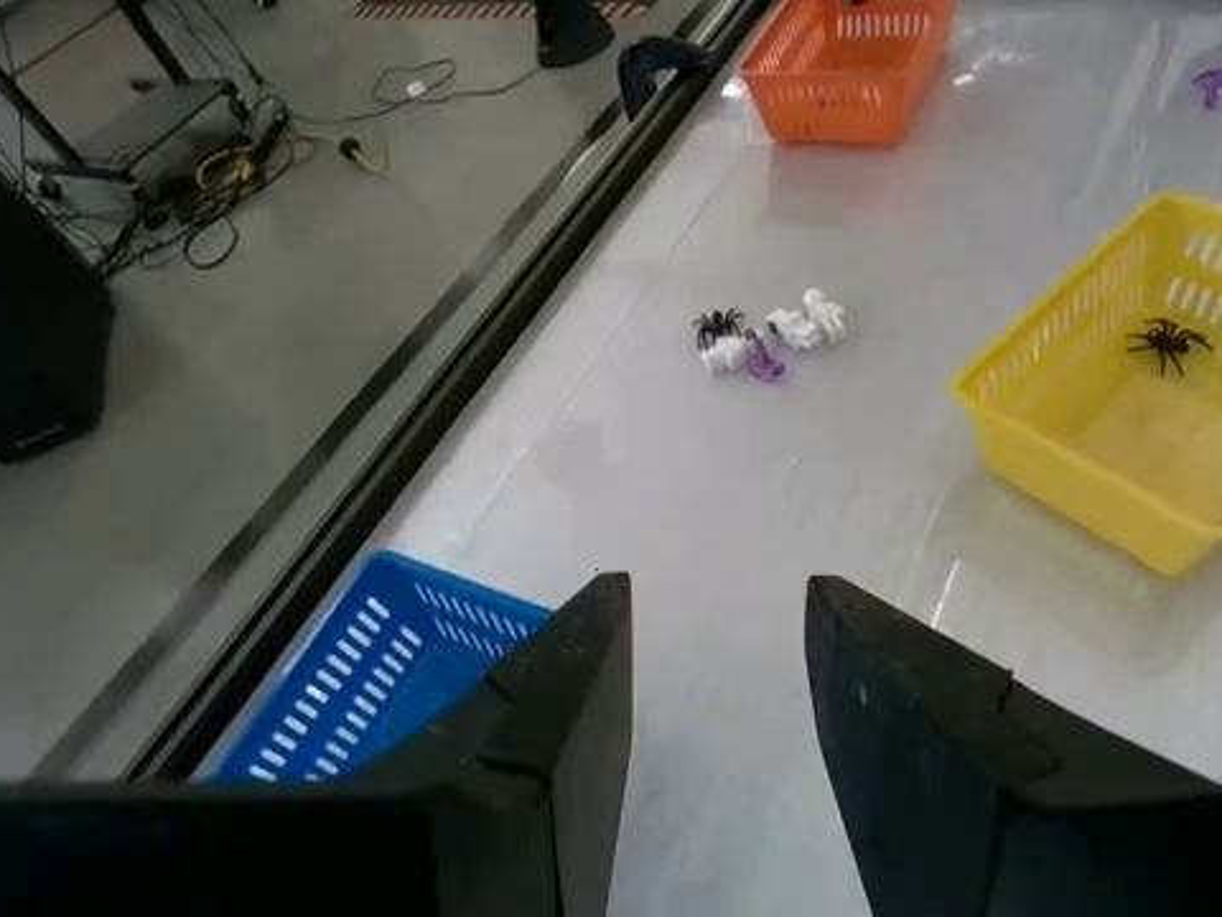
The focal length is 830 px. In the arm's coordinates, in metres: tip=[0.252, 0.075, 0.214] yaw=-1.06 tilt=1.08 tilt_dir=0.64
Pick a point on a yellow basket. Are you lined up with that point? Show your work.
Yellow basket: pixel (1162, 457)
Where the gripper would land if lowered vertically: below the image
Offset right in the image ~ 0.164 m
Offset up in the image ~ 0.172 m
Image right, in the arm's axes = (cos(yaw), sin(yaw)) = (cos(-1.06), sin(-1.06)) = (0.489, -0.872)
Image up, in the arm's axes = (-sin(yaw), cos(yaw)) = (0.872, 0.489)
Move = offset right * image right + offset up * image up = 0.164 * (0.489, -0.872) + 0.172 * (0.872, 0.489) = (0.230, -0.059) m
Target = tip + move = (0.252, 0.075) + (0.230, -0.059) = (0.482, 0.016) m
Length of the move = sqrt(0.230**2 + (-0.059)**2) = 0.237 m
Lined up (within 0.02 m)? 0.237 >= 0.02, so no
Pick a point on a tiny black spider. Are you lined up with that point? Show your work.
Tiny black spider: pixel (1167, 340)
Where the gripper would land if lowered vertically: below the image
Offset right in the image ~ 0.187 m
Offset up in the image ~ 0.232 m
Image right, in the arm's axes = (cos(yaw), sin(yaw)) = (cos(-1.06), sin(-1.06)) = (0.489, -0.872)
Image up, in the arm's axes = (-sin(yaw), cos(yaw)) = (0.872, 0.489)
Move = offset right * image right + offset up * image up = 0.187 * (0.489, -0.872) + 0.232 * (0.872, 0.489) = (0.294, -0.050) m
Target = tip + move = (0.252, 0.075) + (0.294, -0.050) = (0.546, 0.025) m
Length of the move = sqrt(0.294**2 + (-0.050)**2) = 0.298 m
Lined up (within 0.02 m)? 0.298 >= 0.02, so no
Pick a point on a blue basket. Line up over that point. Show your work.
Blue basket: pixel (416, 632)
Where the gripper would land if lowered vertically: below the image
Offset right in the image ~ -0.167 m
Offset up in the image ~ 0.131 m
Image right, in the arm's axes = (cos(yaw), sin(yaw)) = (cos(-1.06), sin(-1.06)) = (0.489, -0.872)
Image up, in the arm's axes = (-sin(yaw), cos(yaw)) = (0.872, 0.489)
Move = offset right * image right + offset up * image up = -0.167 * (0.489, -0.872) + 0.131 * (0.872, 0.489) = (0.033, 0.210) m
Target = tip + move = (0.252, 0.075) + (0.033, 0.210) = (0.285, 0.285) m
Length of the move = sqrt(0.033**2 + 0.210**2) = 0.213 m
Lined up to begin with (within 0.02 m)? 0.213 >= 0.02, so no
